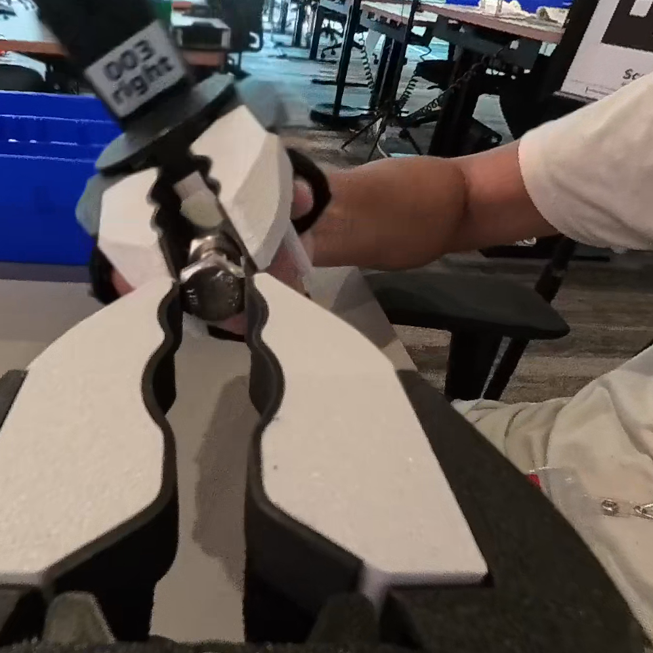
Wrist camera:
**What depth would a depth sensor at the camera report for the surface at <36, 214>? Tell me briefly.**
15.7 inches.

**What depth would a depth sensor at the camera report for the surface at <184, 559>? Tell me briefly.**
9.9 inches.

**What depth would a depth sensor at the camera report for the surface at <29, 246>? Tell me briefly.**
16.5 inches.

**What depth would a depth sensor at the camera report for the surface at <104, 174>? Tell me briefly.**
8.6 inches.

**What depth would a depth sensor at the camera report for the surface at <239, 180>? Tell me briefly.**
6.2 inches.

